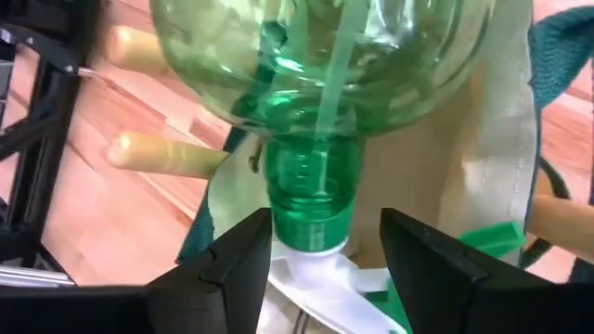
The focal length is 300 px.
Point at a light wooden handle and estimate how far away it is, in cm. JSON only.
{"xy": [141, 152], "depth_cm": 12.6}
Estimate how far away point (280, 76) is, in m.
0.085
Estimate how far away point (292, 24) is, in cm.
8.0
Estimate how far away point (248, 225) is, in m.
0.087
